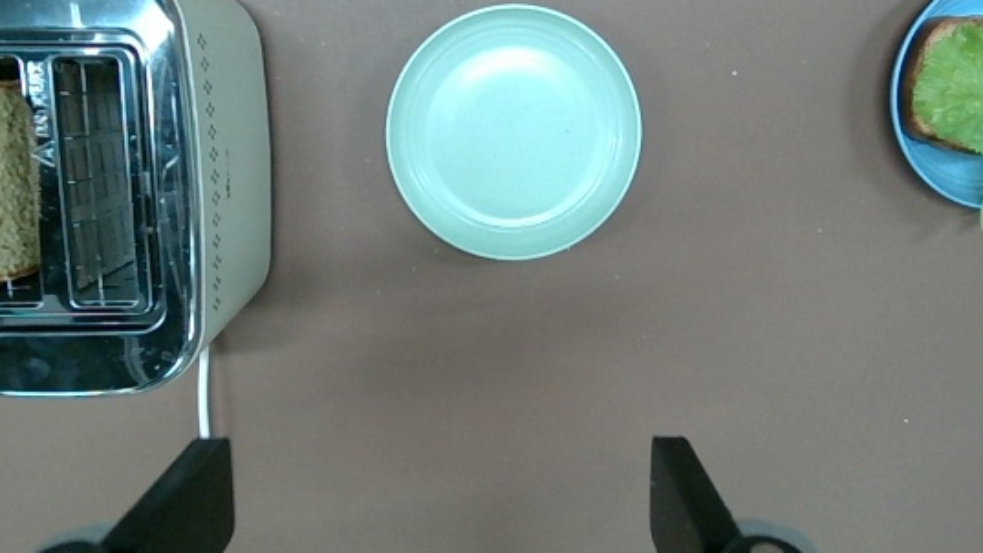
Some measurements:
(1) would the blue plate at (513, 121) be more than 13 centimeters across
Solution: Yes.
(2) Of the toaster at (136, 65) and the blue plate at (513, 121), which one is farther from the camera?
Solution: It's the blue plate.
